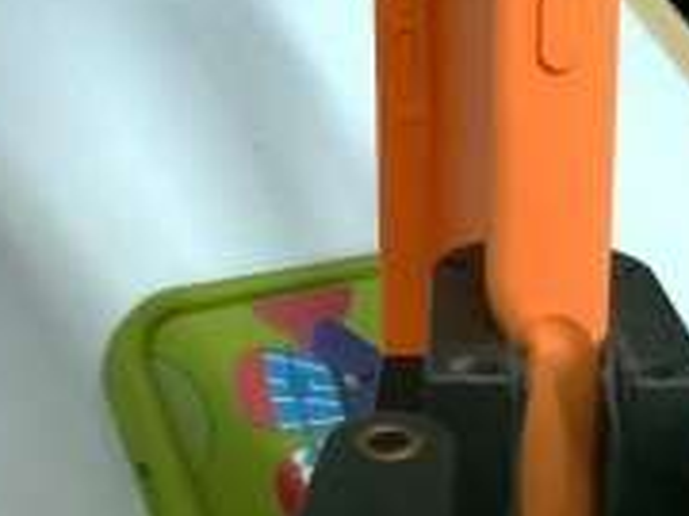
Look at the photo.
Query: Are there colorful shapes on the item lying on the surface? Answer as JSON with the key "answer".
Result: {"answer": "yes"}
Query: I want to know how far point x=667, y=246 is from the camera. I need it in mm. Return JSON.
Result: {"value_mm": 291}
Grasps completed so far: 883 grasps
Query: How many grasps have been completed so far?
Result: 883 grasps
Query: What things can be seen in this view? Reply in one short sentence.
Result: An orange phone case held in dark gripper jaws, and a green case with a colorful pattern lying on a white surface.
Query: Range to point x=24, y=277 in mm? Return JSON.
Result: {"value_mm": 176}
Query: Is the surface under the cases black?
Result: No, it's white.
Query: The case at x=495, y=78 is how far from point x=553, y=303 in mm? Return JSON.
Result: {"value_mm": 21}
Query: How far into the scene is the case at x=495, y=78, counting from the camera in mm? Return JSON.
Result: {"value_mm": 72}
